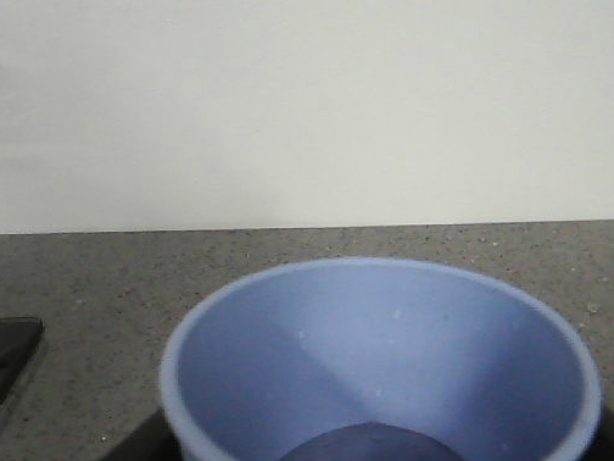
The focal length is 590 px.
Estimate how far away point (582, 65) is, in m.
0.371
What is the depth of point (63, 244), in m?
0.371
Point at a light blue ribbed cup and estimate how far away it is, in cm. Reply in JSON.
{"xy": [377, 366], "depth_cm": 12.9}
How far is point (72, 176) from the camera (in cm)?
36.0
